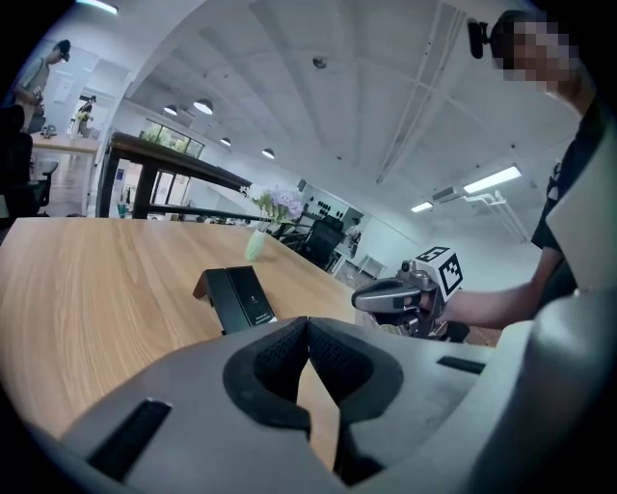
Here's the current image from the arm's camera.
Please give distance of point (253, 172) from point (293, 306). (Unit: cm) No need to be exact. 638
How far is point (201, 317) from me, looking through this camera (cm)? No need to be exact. 24
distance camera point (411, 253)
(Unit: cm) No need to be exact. 468
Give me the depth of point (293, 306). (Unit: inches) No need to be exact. 17
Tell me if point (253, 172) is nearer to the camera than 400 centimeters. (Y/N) N
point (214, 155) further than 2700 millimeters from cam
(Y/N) Y
